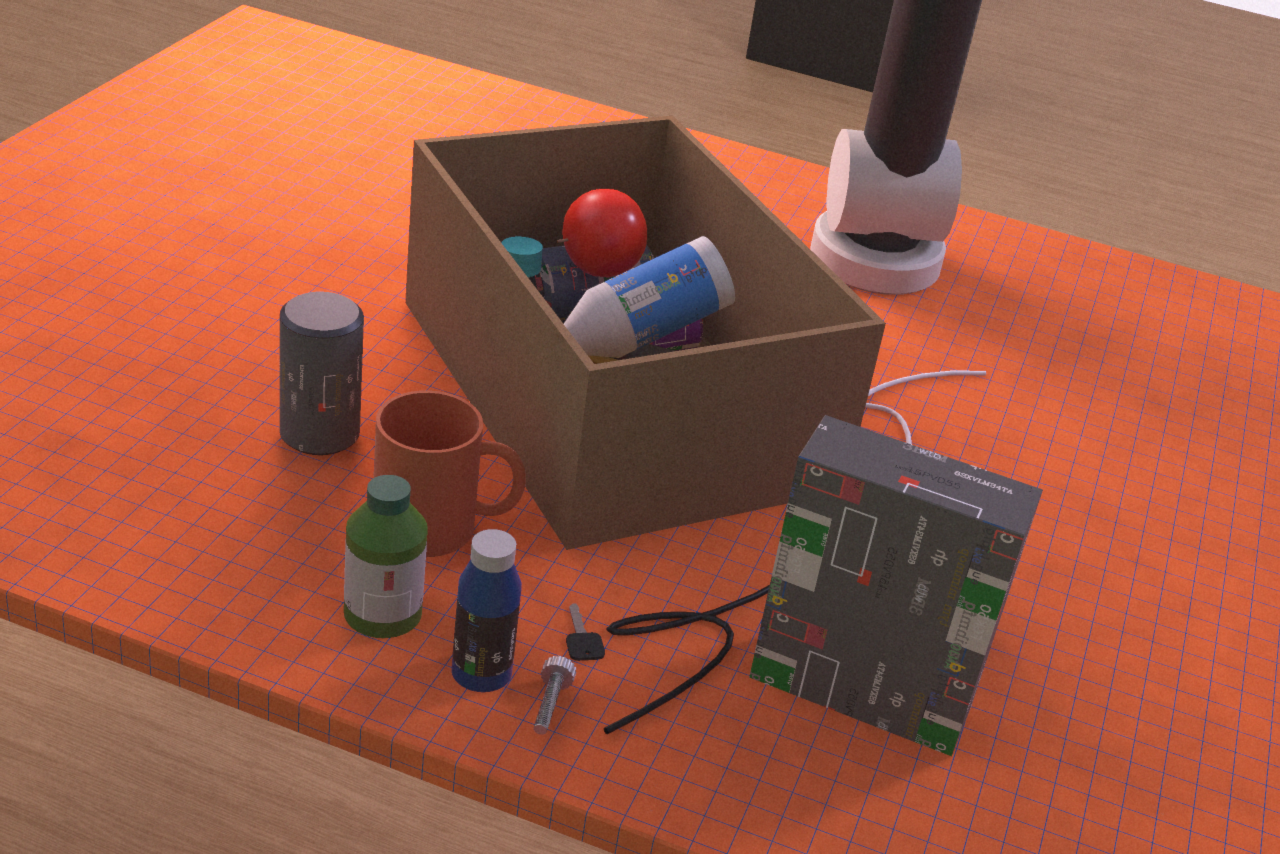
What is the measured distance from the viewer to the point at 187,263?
1601 mm

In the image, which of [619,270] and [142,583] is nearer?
[142,583]

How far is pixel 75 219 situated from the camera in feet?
5.383

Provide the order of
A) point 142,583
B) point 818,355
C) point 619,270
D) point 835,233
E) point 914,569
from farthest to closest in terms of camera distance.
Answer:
point 835,233 → point 619,270 → point 818,355 → point 142,583 → point 914,569

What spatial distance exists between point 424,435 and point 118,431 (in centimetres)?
26.3

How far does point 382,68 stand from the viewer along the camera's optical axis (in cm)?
201.3

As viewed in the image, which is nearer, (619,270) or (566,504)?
(566,504)

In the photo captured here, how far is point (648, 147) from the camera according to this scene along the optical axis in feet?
5.262

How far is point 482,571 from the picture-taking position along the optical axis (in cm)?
113.4

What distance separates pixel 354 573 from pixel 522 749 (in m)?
0.174

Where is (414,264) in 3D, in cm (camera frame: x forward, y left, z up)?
(154.9, 20.8, 15.0)

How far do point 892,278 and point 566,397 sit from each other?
0.546 metres

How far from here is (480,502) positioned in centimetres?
131.4

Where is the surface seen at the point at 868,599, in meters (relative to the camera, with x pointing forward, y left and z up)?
(1.151, -0.156, -0.118)

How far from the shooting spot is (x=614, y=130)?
157.5 cm

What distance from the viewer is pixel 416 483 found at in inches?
49.41

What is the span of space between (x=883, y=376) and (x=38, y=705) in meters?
1.384
